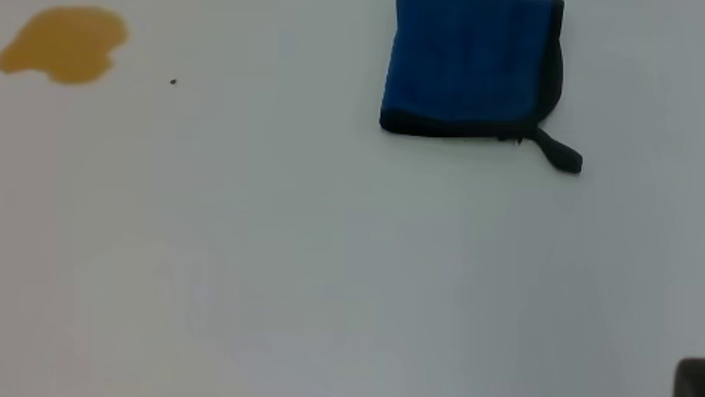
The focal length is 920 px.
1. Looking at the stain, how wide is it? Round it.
Looks like 7 centimetres.
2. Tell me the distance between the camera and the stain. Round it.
That's 60 centimetres.
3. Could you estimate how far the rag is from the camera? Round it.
I'd say 57 centimetres.
